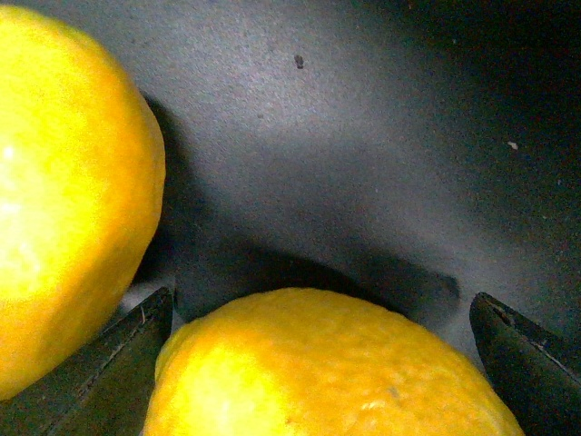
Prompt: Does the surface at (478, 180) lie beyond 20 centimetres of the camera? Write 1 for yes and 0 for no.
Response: 0

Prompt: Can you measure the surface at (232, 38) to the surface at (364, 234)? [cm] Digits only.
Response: 6.4

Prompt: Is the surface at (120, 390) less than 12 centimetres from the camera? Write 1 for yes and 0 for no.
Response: 1

